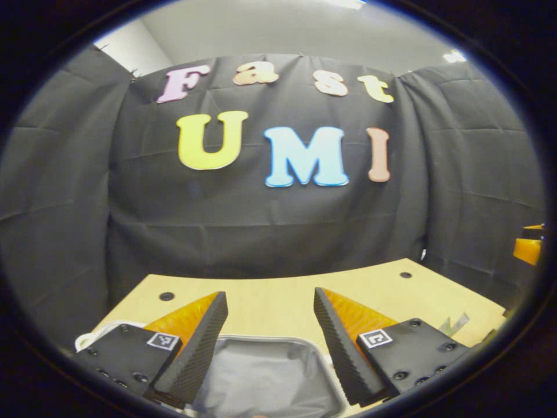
Prompt: How far off is the surface at (x=282, y=136) from whoever took this picture?
A: 40.2 cm
B: 87.9 cm
C: 18.4 cm
D: 8.4 cm
Response: B

Prompt: Q: distance between the surface at (x=353, y=149) and the surface at (x=169, y=324)?
A: 39.6 cm
B: 107.3 cm
C: 24.0 cm
D: 65.2 cm
Response: B

Prompt: How far off is the surface at (x=145, y=130) from whoever took this picture?
A: 78.3 cm
B: 37.2 cm
C: 17.7 cm
D: 164.6 cm
Response: A

Prompt: does the camera sit more than 200 cm from the surface at (x=353, y=149)
A: Yes
B: No
Response: B

Prompt: What's the camera's distance to the surface at (x=405, y=115)?
A: 147.5 cm
B: 87.2 cm
Response: B

Prompt: Please identify which of the surface at (x=169, y=324) and the surface at (x=339, y=205) is nearest the camera.
A: the surface at (x=169, y=324)
B: the surface at (x=339, y=205)
Response: A

Prompt: I'm wondering how far the surface at (x=368, y=258) is from the surface at (x=339, y=205).
A: 25.1 cm
B: 14.7 cm
C: 43.0 cm
Response: C

Prompt: Find the depth of the surface at (x=368, y=258).
A: 100.8 cm
B: 27.4 cm
C: 65.3 cm
D: 42.3 cm
Response: A

